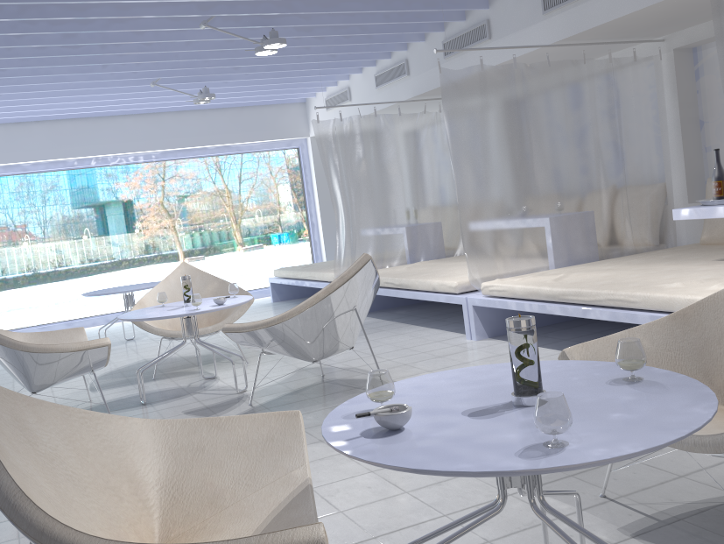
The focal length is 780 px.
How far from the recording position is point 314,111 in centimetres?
989

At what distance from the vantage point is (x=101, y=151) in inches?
357

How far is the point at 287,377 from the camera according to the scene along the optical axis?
191 inches

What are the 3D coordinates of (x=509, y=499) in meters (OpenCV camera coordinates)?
(0.48, 0.74, 2.54)

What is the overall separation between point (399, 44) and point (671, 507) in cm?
597

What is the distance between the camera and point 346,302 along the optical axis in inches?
161

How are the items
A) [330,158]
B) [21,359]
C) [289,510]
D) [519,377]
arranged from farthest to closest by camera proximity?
[330,158], [21,359], [289,510], [519,377]

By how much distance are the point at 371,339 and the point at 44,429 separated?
4.20 metres

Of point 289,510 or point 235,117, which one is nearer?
point 289,510

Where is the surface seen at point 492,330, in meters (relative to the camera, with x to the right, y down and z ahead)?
(0.89, 0.40, 5.36)

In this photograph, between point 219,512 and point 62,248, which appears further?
point 62,248

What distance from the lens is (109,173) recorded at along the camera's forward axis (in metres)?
10.8

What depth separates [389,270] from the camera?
6.96m

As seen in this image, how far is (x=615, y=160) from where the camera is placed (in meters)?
5.86

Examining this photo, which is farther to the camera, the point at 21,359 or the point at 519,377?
the point at 21,359

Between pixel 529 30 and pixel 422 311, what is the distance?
2.56 metres

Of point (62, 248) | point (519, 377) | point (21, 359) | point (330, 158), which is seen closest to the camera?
point (519, 377)

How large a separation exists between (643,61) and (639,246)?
4.62ft

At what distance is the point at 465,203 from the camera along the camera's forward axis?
534 cm

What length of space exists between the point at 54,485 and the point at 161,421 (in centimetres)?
45

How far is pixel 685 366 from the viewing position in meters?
2.51

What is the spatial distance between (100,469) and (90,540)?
58 cm

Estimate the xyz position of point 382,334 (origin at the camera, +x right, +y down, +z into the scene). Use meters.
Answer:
(0.16, 0.48, 6.06)
